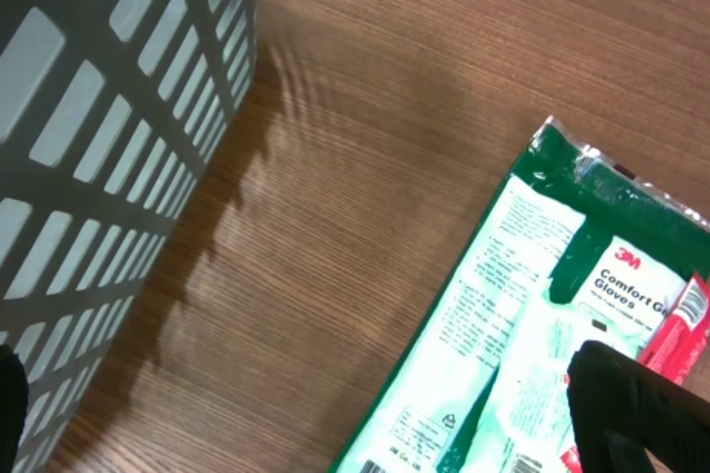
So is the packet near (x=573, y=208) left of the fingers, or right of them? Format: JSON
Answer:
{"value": "right"}
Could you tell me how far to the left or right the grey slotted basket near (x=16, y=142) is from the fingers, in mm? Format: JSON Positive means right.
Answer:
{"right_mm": -68}
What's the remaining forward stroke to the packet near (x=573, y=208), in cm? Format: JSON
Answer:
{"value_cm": 21.4}
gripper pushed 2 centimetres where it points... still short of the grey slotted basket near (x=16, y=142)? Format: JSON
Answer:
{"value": true}
